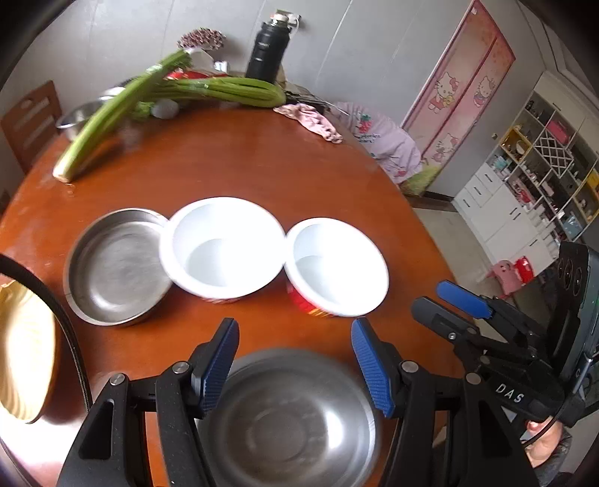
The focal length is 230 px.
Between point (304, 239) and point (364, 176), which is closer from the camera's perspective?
point (304, 239)

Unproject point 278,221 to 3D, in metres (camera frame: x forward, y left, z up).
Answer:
(0.295, 0.024, 0.053)

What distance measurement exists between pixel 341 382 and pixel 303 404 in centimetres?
4.5

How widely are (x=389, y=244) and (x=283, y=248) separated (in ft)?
0.69

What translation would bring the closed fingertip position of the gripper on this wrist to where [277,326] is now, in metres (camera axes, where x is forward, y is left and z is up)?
(0.086, 0.018, -0.027)

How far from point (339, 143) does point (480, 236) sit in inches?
110.23

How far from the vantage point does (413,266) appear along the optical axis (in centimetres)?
33.1

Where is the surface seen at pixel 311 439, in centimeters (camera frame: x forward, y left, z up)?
(15.8, -1.3, -15.5)

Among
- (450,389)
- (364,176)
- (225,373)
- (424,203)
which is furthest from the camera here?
(424,203)

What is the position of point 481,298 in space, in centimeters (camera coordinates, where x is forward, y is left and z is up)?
(15.3, -16.3, -3.2)

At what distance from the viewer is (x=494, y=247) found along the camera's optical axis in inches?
80.75

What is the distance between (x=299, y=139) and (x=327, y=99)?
2.912 feet

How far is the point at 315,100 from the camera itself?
1.943 ft

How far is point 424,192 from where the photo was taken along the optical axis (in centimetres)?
219.8

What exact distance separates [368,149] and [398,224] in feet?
3.17

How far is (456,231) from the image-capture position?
2.19 meters

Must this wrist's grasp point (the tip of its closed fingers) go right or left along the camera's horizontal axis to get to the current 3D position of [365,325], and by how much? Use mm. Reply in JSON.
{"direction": "right", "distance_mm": 34}

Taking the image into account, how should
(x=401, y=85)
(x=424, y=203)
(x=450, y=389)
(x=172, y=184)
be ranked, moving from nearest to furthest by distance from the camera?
(x=450, y=389), (x=172, y=184), (x=401, y=85), (x=424, y=203)

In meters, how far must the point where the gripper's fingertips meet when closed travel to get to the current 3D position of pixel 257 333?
0.09

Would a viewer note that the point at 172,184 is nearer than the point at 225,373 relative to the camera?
No

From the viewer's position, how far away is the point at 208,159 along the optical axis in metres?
0.33

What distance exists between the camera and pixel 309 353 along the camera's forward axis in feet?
0.55

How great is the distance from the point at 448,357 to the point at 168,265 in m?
0.35

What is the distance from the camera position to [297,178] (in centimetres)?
36.4

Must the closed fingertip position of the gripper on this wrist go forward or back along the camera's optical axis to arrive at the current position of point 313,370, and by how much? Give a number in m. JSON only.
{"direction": "forward", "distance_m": 0.031}

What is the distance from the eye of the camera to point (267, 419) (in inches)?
6.31

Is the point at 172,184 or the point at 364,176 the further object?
the point at 364,176
